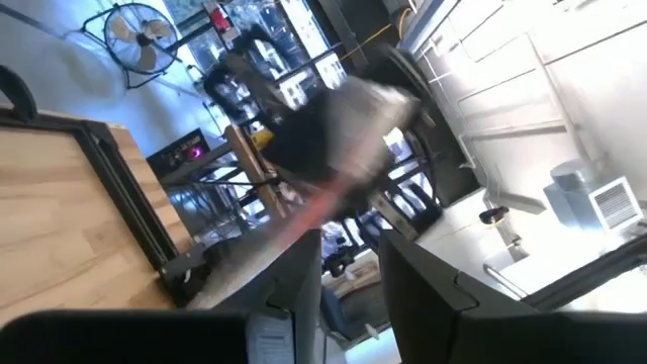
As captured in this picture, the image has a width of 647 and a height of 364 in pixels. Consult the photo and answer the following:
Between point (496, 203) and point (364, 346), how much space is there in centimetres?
265.1

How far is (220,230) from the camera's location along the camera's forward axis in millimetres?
2602

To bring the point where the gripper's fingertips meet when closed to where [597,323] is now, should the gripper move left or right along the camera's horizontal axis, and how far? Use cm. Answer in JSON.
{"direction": "right", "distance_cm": 1.9}

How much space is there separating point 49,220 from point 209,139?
2118 millimetres

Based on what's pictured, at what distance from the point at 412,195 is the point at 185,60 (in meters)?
4.662

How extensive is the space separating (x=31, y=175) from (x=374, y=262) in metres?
3.602

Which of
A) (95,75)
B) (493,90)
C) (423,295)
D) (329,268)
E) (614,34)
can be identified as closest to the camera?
(423,295)

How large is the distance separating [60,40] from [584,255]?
451.5cm

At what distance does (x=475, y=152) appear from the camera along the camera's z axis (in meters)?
4.602

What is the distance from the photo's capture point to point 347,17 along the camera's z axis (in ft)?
14.719

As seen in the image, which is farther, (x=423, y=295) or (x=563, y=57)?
(x=563, y=57)

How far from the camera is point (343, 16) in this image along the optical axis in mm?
4481

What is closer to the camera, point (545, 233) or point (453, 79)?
point (545, 233)

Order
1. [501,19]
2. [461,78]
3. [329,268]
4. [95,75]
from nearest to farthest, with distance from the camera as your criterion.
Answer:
[329,268], [95,75], [501,19], [461,78]

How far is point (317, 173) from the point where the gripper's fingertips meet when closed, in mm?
75

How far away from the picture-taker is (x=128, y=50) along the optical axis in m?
2.826

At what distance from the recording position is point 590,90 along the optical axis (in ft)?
8.027

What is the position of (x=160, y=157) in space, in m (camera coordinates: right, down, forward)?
(-1.188, -0.201, 2.342)

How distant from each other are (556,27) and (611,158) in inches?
44.01

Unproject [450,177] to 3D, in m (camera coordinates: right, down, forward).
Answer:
(1.852, -0.115, 4.860)

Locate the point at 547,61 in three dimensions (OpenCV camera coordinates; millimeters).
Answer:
(1838, -1028, 2686)

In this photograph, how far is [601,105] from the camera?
2.438 meters

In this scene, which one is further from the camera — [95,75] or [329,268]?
[95,75]

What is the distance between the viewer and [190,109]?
3.932m

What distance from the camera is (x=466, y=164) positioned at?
4874mm

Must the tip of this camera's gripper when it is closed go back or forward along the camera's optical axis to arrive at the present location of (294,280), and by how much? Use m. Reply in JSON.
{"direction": "back", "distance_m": 0.042}

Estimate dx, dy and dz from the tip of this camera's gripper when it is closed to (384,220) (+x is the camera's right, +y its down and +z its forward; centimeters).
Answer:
(3.3, 0.7, 13.2)
